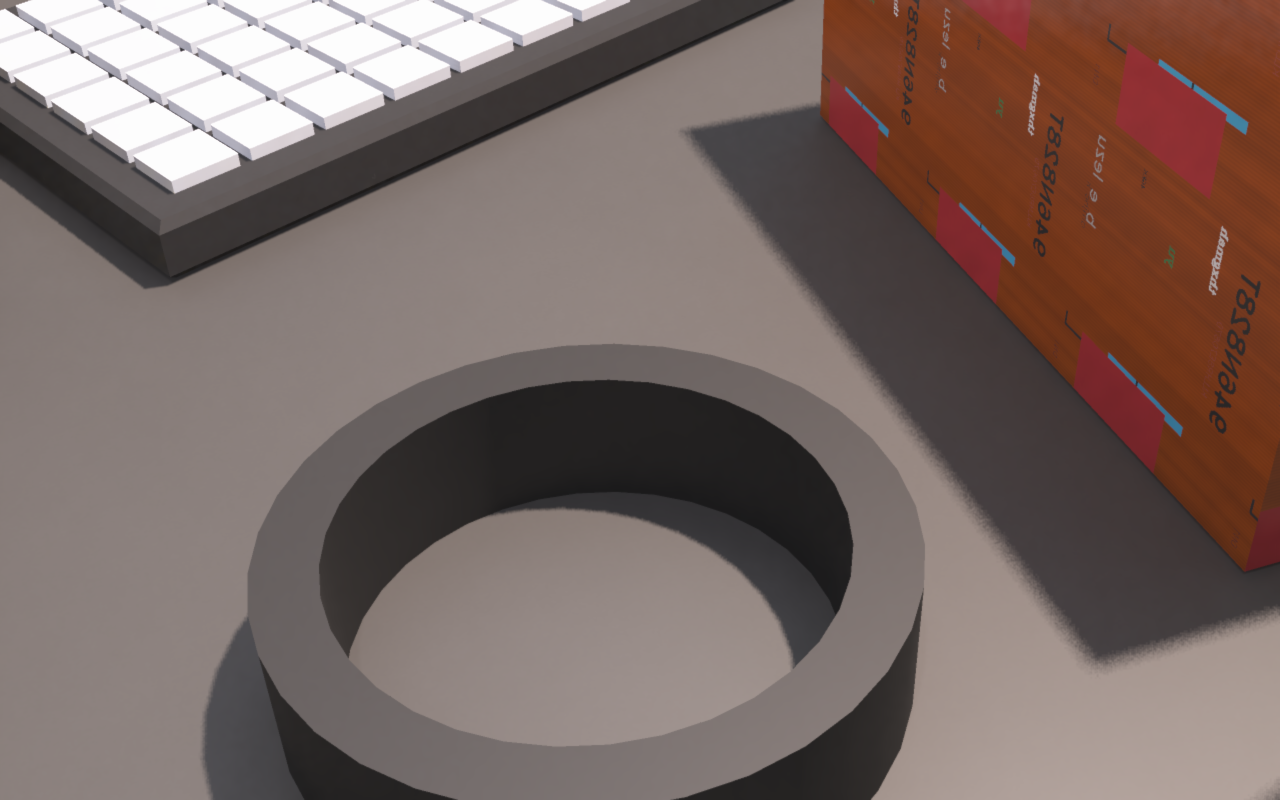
At what distance from the camera does the spot at [1267, 531] appear? Use centimeters. Return JSON.
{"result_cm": 24.5}
How far is the spot at [1267, 531] from the spot at [1126, 586]? Use centimeters. Return JSON.
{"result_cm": 2.3}
please estimate depth for the spot at [365, 749]
Use centimeters. Return JSON.
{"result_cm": 19.8}
Guess how far the spot at [921, 79] is from the lens. Use centimeters. Return JSON.
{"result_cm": 32.0}
is the spot at [663, 671] closer than 60 cm to the camera
Return JSON.
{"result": true}
The spot at [1144, 399] closer than 70 cm to the lens? Return JSON.
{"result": true}
Say how far the spot at [365, 749] is from the spot at [921, 79]. Use centimeters. Return JSON.
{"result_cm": 18.7}
